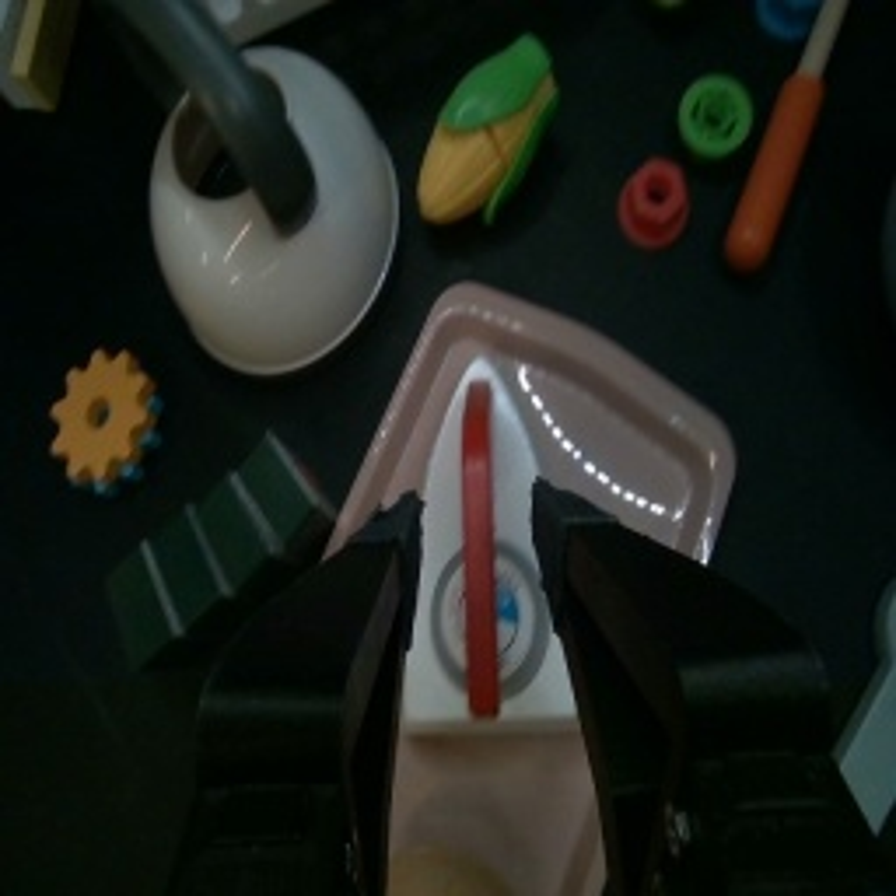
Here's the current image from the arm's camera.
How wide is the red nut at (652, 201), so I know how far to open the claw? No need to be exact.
About 0.03 meters.
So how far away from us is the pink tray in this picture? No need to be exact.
About 0.24 meters.
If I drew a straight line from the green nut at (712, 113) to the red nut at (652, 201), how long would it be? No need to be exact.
About 0.04 meters.
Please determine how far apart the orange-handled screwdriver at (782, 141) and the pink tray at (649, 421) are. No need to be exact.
About 0.12 meters.
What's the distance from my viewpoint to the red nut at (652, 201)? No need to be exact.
About 0.27 meters.
